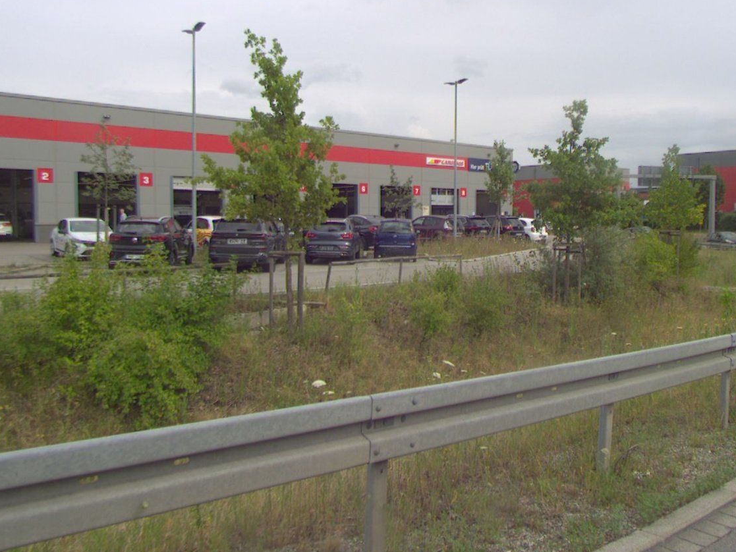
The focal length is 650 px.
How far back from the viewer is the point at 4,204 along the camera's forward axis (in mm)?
41007

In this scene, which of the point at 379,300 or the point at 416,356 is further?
the point at 379,300

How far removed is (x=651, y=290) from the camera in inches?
890

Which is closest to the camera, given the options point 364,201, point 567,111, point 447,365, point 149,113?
point 447,365

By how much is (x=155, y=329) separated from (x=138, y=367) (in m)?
1.07

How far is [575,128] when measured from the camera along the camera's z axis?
62.8 feet

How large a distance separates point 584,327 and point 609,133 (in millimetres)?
5595

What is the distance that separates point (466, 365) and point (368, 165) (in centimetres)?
3216

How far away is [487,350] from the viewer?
620 inches

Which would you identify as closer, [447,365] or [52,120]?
[447,365]

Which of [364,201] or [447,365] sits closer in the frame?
[447,365]

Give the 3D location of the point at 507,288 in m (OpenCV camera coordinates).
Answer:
(4.01, 0.33, 18.68)

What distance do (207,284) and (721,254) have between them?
43965 mm

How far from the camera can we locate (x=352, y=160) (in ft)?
146

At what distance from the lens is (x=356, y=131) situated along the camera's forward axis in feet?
147

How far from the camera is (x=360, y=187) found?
4513cm

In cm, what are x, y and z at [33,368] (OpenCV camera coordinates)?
(-533, 142, 1081)

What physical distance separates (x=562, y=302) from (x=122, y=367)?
41.6ft

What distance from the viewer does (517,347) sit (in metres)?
16.3

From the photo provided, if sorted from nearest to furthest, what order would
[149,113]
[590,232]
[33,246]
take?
[590,232] < [33,246] < [149,113]

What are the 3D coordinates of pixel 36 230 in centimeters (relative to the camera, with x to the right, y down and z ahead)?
(-1640, -220, 3322)

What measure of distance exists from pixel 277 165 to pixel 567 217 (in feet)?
32.7

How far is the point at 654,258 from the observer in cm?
2473
